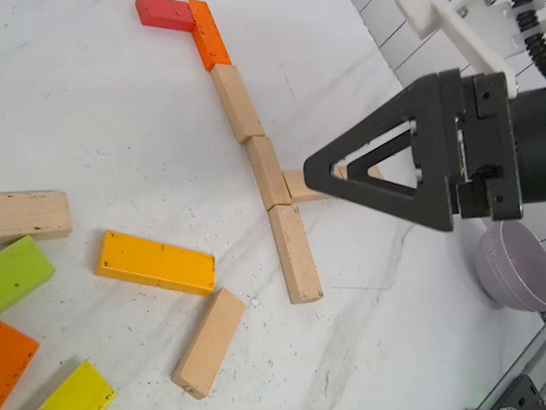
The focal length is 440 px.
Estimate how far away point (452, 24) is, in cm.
24.1
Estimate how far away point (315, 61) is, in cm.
62.0
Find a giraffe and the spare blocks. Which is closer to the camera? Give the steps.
Giraffe: at (238, 101), depth ~ 46.9 cm
Spare blocks: at (156, 263), depth ~ 33.1 cm
Comparison: 33.1 < 46.9
Closer to the camera: spare blocks
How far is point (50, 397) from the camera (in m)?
0.257
